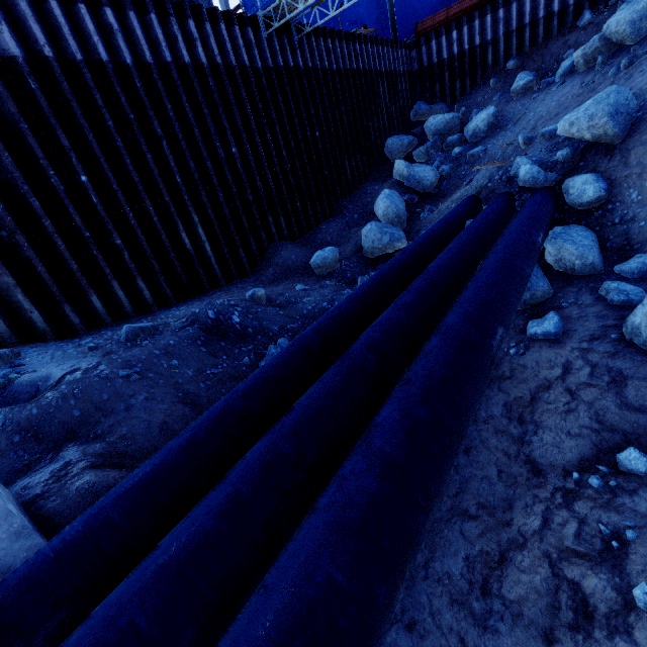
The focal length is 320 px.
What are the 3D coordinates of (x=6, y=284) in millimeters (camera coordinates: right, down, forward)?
(-5702, -700, 5820)

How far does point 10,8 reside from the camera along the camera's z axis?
5.64 m

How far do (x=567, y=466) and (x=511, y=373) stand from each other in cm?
133

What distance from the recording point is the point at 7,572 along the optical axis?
278 centimetres

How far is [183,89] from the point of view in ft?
26.2

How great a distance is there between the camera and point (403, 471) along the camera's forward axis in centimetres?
209

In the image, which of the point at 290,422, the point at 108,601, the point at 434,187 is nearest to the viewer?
the point at 108,601

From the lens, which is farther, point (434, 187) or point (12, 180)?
point (434, 187)

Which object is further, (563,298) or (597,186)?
(597,186)

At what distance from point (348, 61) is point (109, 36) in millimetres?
9202

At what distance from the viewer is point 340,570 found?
1.67m

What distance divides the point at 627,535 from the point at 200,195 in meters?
9.70

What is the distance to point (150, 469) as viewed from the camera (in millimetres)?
2643

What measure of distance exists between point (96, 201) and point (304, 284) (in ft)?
16.1

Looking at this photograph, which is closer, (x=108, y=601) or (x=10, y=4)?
(x=108, y=601)

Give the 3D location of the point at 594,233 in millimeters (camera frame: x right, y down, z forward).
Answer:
(5552, -1851, 6617)

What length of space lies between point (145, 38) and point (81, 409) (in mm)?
8108

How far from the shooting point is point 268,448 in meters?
2.51

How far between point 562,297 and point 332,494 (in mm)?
5478

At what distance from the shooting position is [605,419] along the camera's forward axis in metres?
3.63

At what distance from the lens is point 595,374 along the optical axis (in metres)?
3.99

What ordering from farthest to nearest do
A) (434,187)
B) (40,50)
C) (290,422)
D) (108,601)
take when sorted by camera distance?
(434,187) > (40,50) > (290,422) > (108,601)

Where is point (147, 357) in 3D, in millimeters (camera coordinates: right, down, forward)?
(-2803, 538, 5141)
